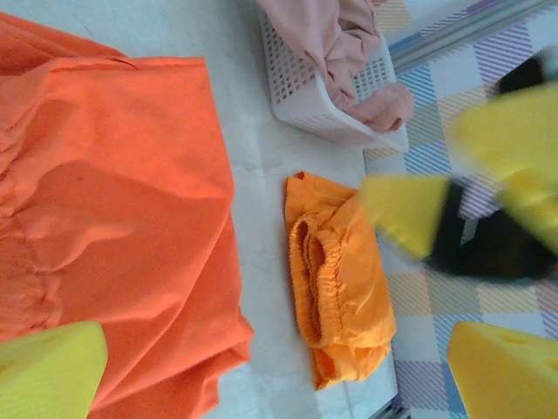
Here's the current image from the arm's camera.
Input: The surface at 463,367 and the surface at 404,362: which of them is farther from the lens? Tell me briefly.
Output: The surface at 404,362 is farther.
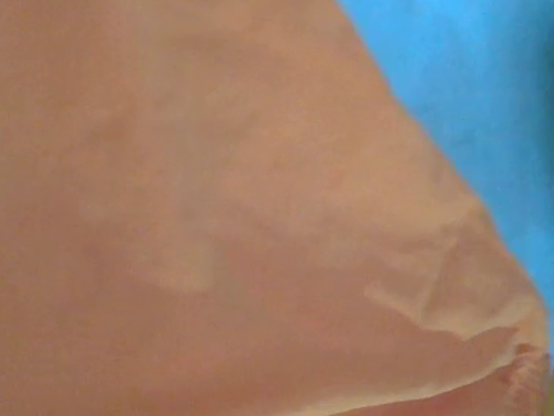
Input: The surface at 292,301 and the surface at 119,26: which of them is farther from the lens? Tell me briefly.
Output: The surface at 292,301 is farther.
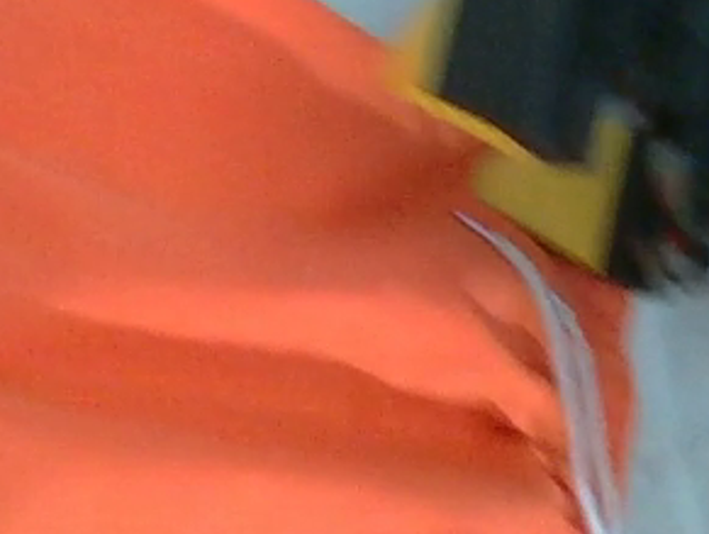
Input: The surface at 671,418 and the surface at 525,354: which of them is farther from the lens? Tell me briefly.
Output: The surface at 671,418 is farther.
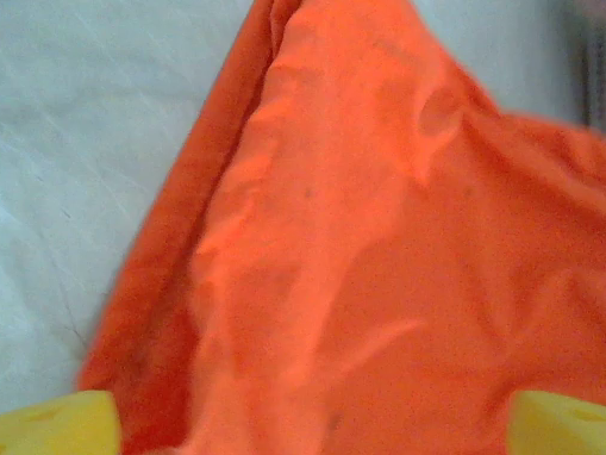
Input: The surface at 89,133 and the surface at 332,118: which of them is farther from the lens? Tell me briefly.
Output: The surface at 332,118 is farther.
